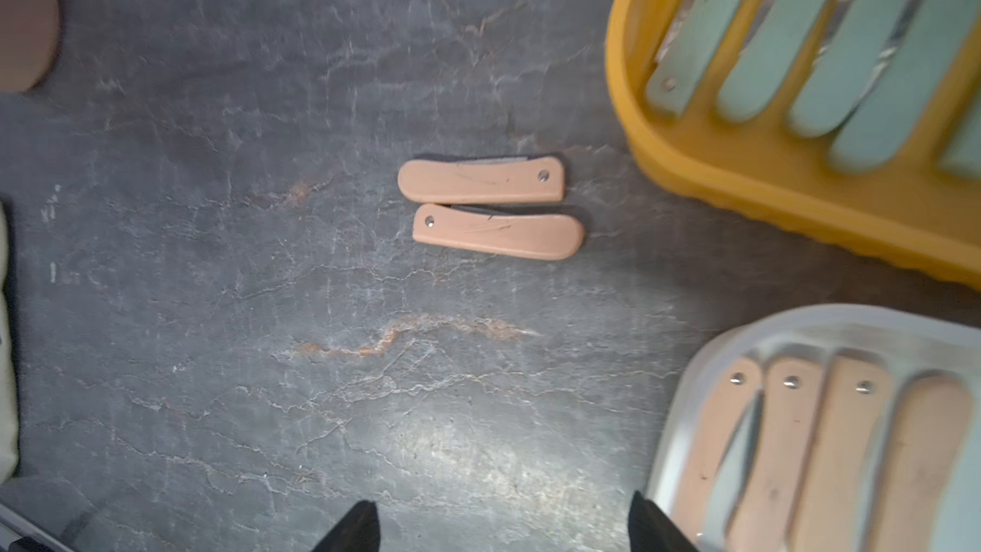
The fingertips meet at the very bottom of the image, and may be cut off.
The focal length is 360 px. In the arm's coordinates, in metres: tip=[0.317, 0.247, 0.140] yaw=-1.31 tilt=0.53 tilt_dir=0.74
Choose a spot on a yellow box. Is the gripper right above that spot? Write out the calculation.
Yellow box: pixel (710, 169)
Going straight down, the gripper lands at: (553, 413)
Error right in the image ≈ 0.060 m
Error up in the image ≈ 0.098 m
Image right, in the arm's axes = (cos(yaw), sin(yaw)) = (cos(-1.31), sin(-1.31)) = (0.258, -0.966)
Image up, in the arm's axes = (-sin(yaw), cos(yaw)) = (0.966, 0.258)
Move = error right × image right + error up × image up = 0.060 × (0.258, -0.966) + 0.098 × (0.966, 0.258) = (0.110, -0.033) m
New position = tip + move = (0.317, 0.247) + (0.110, -0.033) = (0.427, 0.214) m
Length of the move = √(0.110² + (-0.033)²) = 0.115 m
Lined up (within 0.02 m)? 0.115 ≥ 0.02, so no
